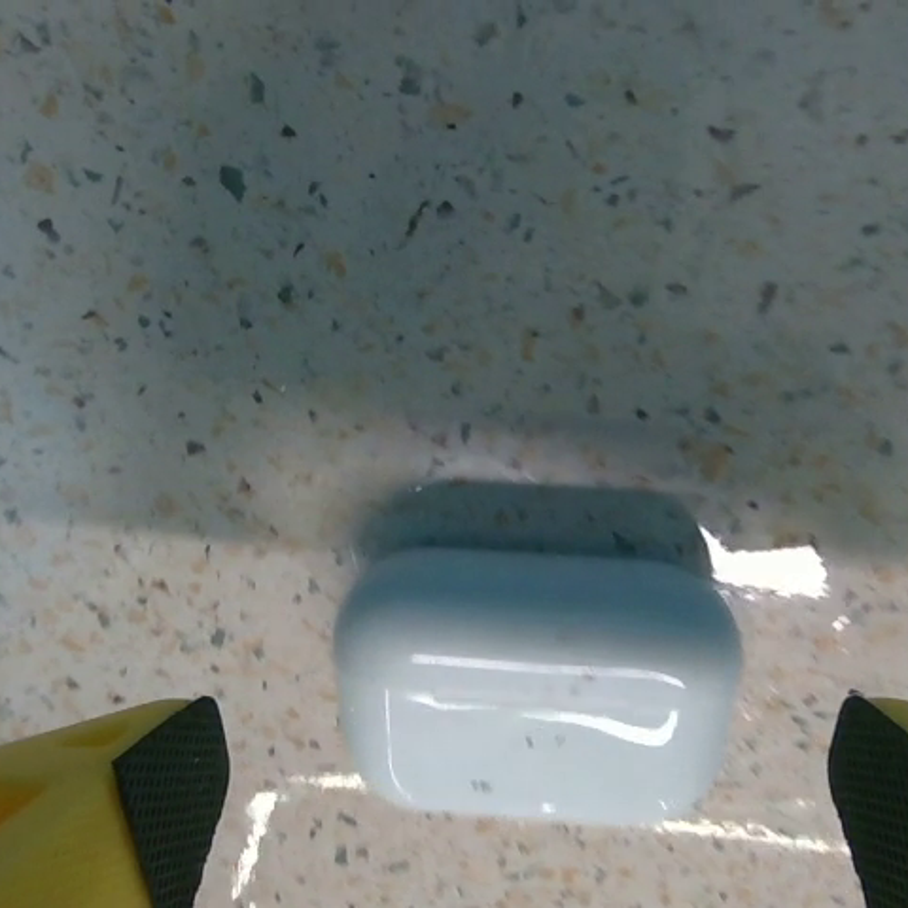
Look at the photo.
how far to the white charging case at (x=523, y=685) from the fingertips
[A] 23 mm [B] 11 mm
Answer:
B
